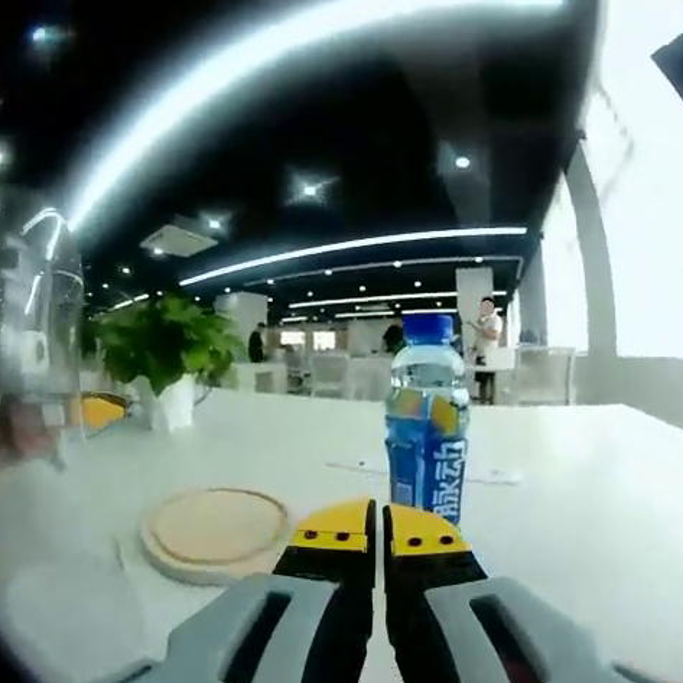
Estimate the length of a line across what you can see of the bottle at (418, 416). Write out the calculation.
Real size ≈ 6.5 cm
Opposite edges: (385, 414), (469, 420)
Apparent size = √((469 − 385)² + (420 − 414)²) = 84 px
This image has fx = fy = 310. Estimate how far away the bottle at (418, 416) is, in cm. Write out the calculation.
Distance = focal length × real size / apparent size = 310 × 6.5 / 84 = 24.0 cm
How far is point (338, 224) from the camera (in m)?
3.73
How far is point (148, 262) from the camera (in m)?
3.77
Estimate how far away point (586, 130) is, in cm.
147.2
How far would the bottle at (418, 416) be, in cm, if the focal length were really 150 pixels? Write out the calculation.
Distance = focal length × real size / apparent size = 150 × 6.5 / 84 = 11.6 cm
